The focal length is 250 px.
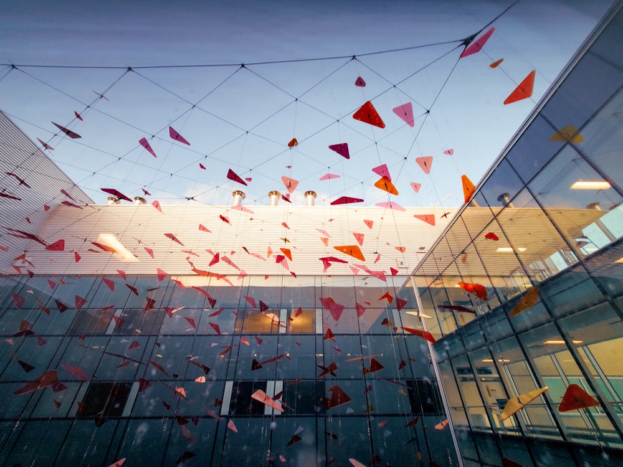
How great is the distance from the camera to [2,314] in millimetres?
11453

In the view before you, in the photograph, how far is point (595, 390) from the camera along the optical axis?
16.3ft

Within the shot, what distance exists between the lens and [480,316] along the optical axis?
8500 mm

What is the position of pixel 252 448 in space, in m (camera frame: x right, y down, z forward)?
(-2.04, 7.48, 8.82)

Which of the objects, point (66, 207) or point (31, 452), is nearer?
point (31, 452)

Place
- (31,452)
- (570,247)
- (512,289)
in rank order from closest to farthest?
1. (570,247)
2. (512,289)
3. (31,452)

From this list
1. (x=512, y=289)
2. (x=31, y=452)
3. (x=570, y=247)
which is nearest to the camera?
(x=570, y=247)

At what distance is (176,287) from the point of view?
12688 millimetres

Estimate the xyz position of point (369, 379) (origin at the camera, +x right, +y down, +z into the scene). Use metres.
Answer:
(2.32, 5.81, 10.11)

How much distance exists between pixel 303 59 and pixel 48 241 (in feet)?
55.1

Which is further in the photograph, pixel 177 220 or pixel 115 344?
pixel 177 220

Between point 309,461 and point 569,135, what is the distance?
11.6m

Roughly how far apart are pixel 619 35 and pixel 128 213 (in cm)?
1862

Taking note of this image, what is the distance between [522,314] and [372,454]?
6748mm

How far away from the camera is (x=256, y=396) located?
26.3ft

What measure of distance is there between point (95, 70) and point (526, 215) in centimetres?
1094

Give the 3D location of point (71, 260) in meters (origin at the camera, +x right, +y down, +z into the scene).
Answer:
(-12.45, 1.41, 13.20)

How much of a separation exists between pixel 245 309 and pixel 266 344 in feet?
6.27

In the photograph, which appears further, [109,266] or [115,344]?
[109,266]

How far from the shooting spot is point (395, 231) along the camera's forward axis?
1401cm

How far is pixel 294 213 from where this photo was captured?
581 inches

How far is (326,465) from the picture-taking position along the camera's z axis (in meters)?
8.58

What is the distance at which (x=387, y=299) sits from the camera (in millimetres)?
12297
